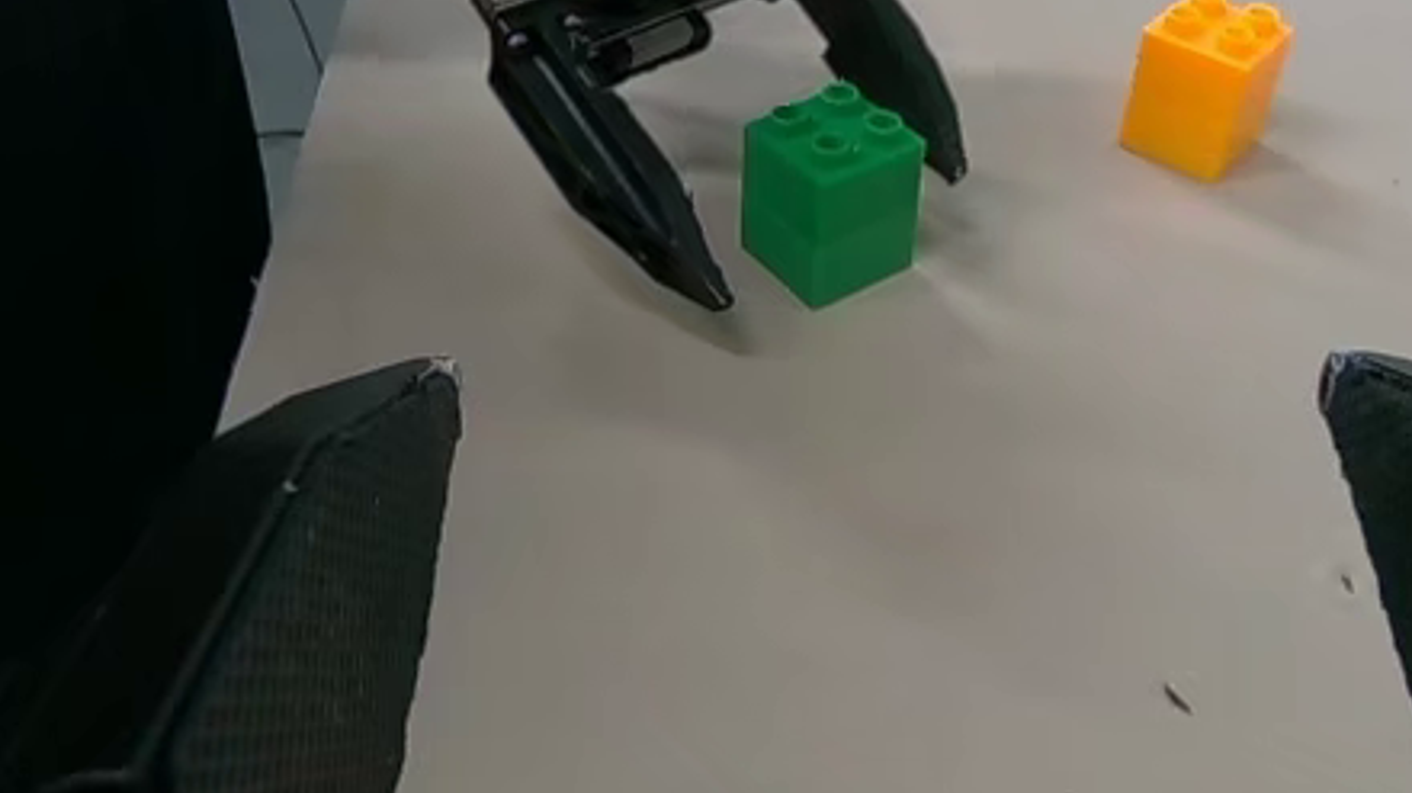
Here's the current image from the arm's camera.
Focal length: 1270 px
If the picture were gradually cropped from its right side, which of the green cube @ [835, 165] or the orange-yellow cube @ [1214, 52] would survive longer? the green cube
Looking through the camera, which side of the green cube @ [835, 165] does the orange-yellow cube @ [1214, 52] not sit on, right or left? left
